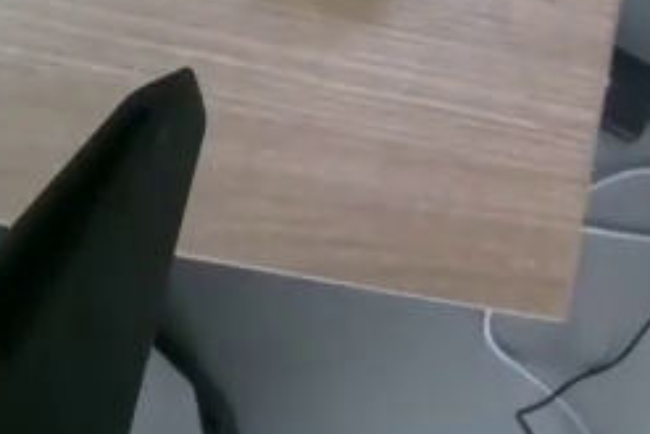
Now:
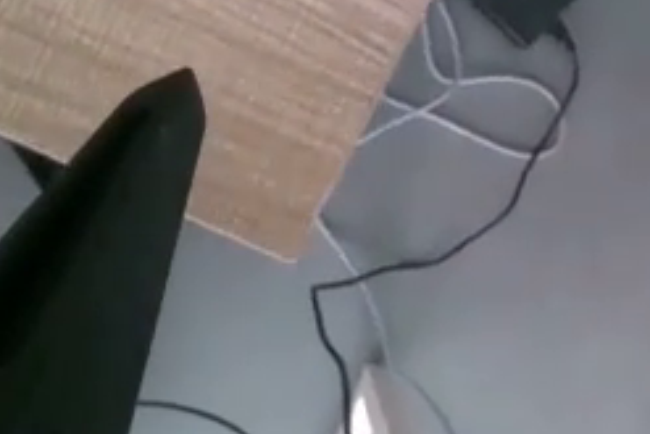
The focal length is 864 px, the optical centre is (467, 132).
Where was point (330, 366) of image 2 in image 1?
out of view
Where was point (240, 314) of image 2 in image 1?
out of view
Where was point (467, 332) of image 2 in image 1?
out of view
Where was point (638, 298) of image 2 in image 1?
out of view
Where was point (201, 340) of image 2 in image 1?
out of view
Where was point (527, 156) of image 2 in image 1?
out of view
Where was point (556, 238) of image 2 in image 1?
out of view
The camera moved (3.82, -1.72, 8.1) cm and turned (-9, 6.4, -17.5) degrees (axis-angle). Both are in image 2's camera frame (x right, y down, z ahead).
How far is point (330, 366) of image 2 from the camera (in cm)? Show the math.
Same point in image 1: out of view, so can't triangulate
Estimated depth ≈ 103.1 cm
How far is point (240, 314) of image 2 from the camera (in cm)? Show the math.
Same point in image 1: out of view, so can't triangulate
Estimated depth ≈ 99.8 cm
